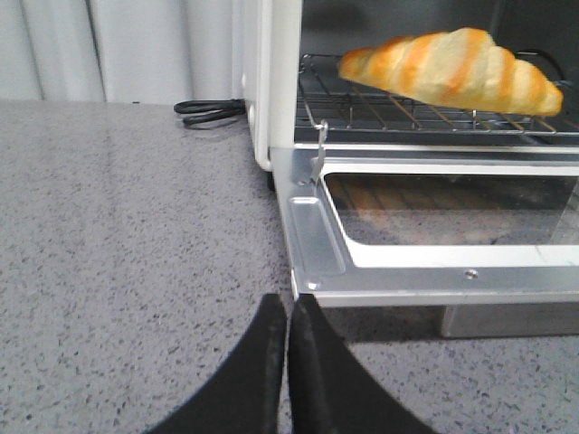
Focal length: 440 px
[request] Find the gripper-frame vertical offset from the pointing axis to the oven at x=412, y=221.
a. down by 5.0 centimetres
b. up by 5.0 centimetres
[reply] a
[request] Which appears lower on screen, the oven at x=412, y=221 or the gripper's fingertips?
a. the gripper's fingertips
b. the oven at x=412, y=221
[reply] a
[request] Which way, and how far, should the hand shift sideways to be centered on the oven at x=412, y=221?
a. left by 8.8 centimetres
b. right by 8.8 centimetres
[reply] b
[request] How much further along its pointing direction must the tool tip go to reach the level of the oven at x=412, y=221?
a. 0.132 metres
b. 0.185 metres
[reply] b
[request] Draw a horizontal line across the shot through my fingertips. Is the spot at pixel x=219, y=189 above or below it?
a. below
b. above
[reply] b
